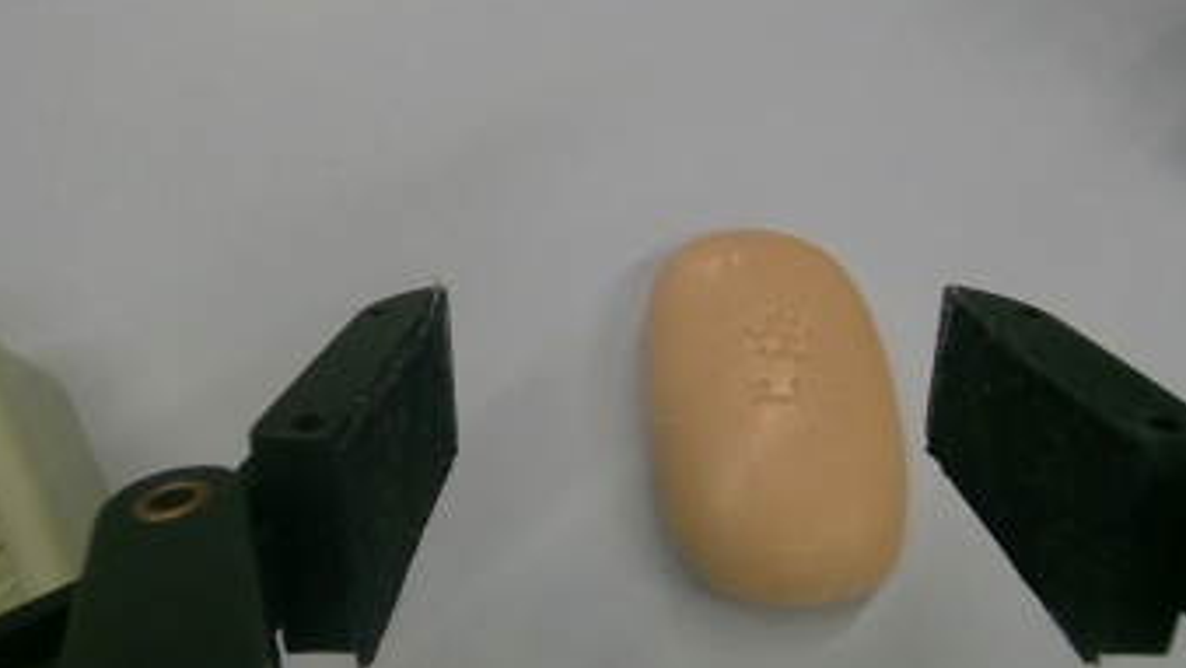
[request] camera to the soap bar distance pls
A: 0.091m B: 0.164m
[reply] B
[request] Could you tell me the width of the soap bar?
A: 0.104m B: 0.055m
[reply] B
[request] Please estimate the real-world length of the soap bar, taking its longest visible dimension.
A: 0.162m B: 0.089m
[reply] B
